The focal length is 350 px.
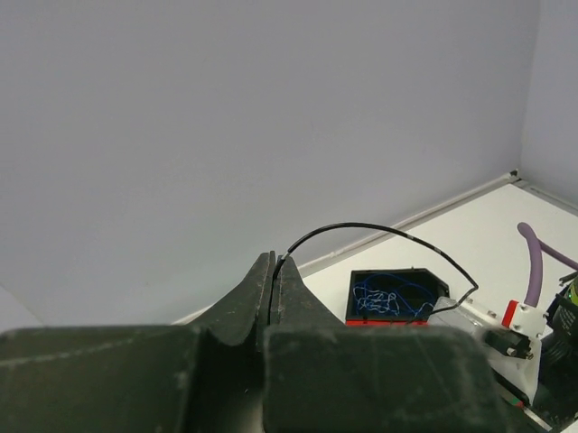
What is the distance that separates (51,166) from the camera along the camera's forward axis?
1.892 feet

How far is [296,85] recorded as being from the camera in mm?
641

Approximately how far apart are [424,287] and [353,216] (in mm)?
249

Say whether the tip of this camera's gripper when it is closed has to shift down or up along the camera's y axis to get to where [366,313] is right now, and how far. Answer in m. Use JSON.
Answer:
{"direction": "down", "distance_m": 0.155}

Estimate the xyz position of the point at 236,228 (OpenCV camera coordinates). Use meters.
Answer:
(-0.119, 0.015, 0.758)

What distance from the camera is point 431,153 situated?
83.0cm

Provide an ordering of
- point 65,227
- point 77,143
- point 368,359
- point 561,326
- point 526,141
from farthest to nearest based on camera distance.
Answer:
point 526,141, point 65,227, point 77,143, point 561,326, point 368,359

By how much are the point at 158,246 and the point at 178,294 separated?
13.8 cm

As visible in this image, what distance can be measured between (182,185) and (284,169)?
20.2 cm

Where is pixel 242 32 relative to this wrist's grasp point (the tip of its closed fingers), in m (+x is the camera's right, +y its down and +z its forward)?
(-0.074, -0.323, 0.418)

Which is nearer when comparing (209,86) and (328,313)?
(328,313)

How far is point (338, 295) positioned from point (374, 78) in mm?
447

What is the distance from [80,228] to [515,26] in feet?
3.13

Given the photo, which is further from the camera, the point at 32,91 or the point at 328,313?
the point at 32,91

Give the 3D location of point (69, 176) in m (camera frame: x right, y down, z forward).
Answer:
(-0.376, -0.077, 0.595)

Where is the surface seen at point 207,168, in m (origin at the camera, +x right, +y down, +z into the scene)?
(-0.159, -0.101, 0.668)

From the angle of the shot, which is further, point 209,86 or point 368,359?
point 209,86

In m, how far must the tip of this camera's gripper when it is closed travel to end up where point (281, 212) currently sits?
0.63

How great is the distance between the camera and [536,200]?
2.729 feet

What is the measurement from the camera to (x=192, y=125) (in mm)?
619

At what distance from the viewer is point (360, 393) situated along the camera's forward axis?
30 mm

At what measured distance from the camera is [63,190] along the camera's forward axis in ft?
1.98

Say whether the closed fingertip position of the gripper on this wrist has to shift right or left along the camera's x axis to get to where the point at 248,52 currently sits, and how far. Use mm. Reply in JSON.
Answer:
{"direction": "left", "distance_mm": 66}

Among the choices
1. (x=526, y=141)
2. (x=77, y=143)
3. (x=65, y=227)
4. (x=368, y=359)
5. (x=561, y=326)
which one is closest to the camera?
(x=368, y=359)

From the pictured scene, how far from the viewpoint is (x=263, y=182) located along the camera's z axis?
72.4cm

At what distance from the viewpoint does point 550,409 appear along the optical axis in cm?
26.2

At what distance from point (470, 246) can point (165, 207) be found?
0.65 metres
